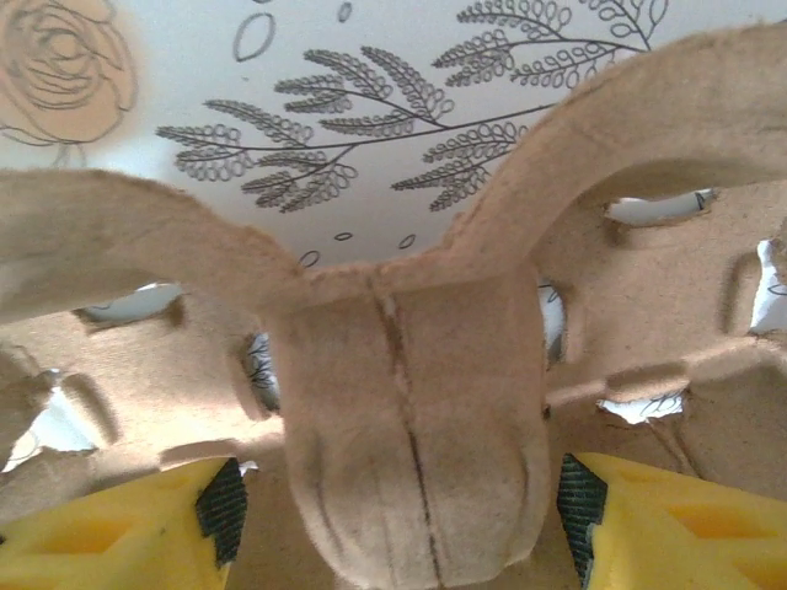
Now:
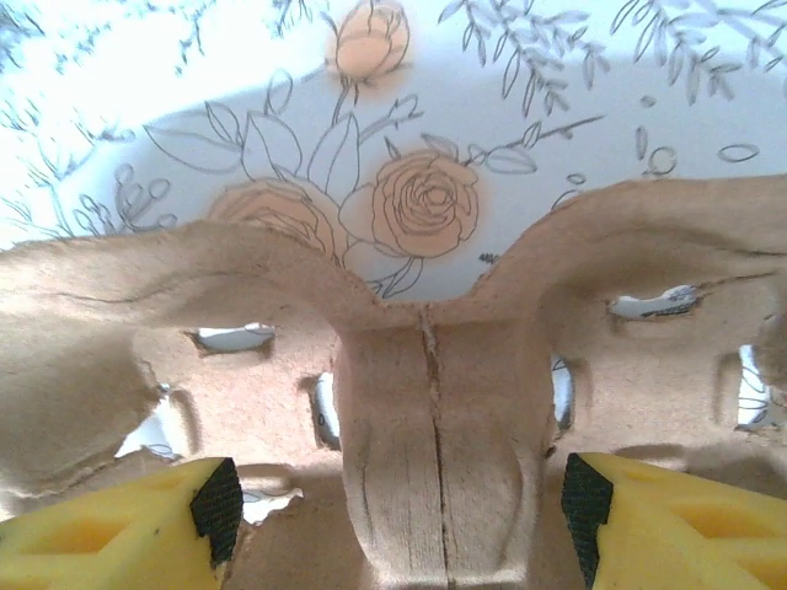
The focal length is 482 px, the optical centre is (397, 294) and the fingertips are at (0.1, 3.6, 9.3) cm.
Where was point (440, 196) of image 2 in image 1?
[69, 44]
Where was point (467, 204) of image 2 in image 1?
[113, 53]
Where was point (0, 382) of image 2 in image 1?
out of view
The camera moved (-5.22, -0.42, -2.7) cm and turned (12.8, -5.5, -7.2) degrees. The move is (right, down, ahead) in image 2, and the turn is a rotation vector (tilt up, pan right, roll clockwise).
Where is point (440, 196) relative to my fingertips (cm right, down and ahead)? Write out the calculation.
In image 1: (69, 44)
Lens distortion: small
Without the rotation = (69, 44) rotated by (-12.8, 5.5, 7.2) degrees = (180, 147)
Disparity in x = 180 - 440 = -260 px
Pixels from centre = 180 - 397 = -217 px
Depth = (focal length * move right - pixels from centre * move ahead) / disparity = (482 * (-5.22) - (-217) * (-2.7)) / (-260) = (-2516.04 - 585.9) / (-260) = -3101.94 / (-260) = 11.9 cm
Right of the camera = (x - centre x) * depth / focal length = (440 - 397) * 11.9 / 482 = 1.1 cm
Down from the camera = (y - centre y) * depth / focal length = (196 - 294) * 11.9 / 482 = -2.4 cm
Offset = (right, down, depth) - fingertips = (1.1, -2.4, 11.9) - (0.1, 3.6, 9.3) = (1.0, -6.0, 2.6) cm
Between the fingers? no
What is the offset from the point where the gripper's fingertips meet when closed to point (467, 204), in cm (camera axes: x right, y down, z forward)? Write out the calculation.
In image 1: (113, 53)
Lens distortion: small
Without the rotation = (113, 53) rotated by (-12.8, 5.5, 7.2) degrees = (214, 157)
Disparity in x = 214 - 467 = -253 px
Pixels from centre = 214 - 397 = -183 px
Depth = (focal length * move right - pixels from centre * move ahead) / disparity = (482 * (-5.22) - (-183) * (-2.7)) / (-253) = (-2516.04 - 494.1) / (-253) = -3010.14 / (-253) = 11.9 cm
Right of the camera = (x - centre x) * depth / focal length = (467 - 397) * 11.9 / 482 = 1.7 cm
Down from the camera = (y - centre y) * depth / focal length = (204 - 294) * 11.9 / 482 = -2.2 cm
Offset = (right, down, depth) - fingertips = (1.7, -2.2, 11.9) - (0.1, 3.6, 9.3) = (1.6, -5.8, 2.6) cm
Between the fingers? no
